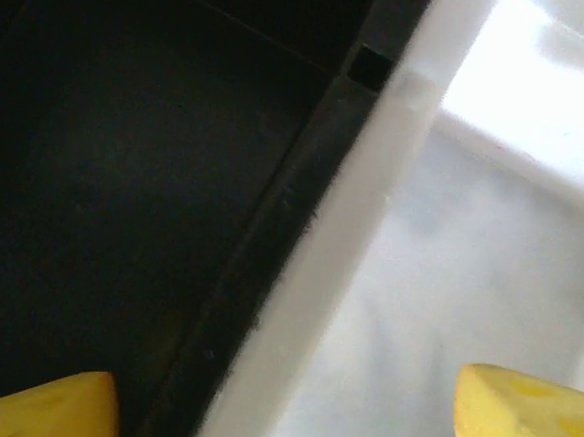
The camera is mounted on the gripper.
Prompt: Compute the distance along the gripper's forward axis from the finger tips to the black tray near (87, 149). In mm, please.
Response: 90 mm

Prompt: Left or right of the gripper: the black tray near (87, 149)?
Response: left

